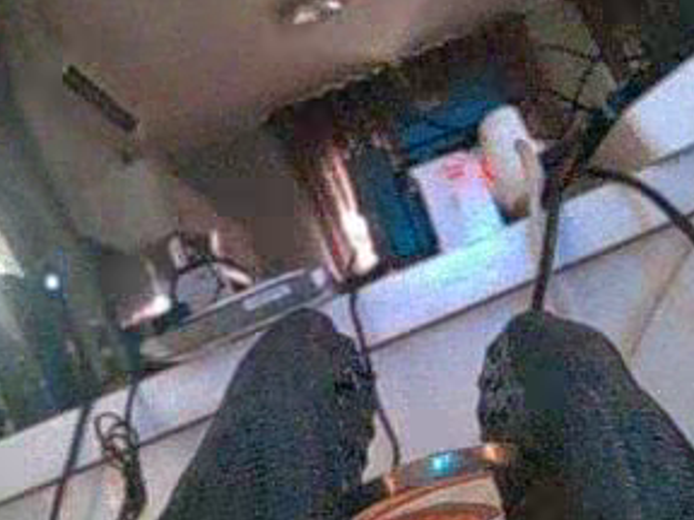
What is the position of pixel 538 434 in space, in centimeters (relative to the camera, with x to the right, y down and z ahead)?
(1.7, 1.6, 8.6)

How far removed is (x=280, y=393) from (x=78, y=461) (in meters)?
0.55

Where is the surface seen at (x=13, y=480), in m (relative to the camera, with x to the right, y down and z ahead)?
(-0.210, 0.139, 0.604)

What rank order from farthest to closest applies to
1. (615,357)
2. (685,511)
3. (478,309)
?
1. (478,309)
2. (615,357)
3. (685,511)

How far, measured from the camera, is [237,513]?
0.07 m

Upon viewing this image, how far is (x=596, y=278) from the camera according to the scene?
23.40 inches

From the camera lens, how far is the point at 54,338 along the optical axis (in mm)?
682

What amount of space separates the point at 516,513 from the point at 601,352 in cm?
1.7

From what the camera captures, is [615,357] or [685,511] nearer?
[685,511]

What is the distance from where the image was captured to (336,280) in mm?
596

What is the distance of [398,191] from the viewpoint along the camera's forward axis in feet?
2.17

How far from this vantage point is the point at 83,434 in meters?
0.60

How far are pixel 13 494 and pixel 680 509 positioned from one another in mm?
599

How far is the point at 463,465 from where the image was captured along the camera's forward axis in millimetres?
91

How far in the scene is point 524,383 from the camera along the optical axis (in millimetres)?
92

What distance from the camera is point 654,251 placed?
1.941ft

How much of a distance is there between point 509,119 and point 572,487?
54.7cm

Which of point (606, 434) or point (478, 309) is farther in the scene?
point (478, 309)

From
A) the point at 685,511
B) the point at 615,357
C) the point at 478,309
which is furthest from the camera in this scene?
the point at 478,309

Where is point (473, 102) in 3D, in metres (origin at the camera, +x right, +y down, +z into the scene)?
(0.084, -0.104, 0.651)

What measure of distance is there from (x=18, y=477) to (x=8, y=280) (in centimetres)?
15.5

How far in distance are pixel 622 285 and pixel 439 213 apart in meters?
0.13
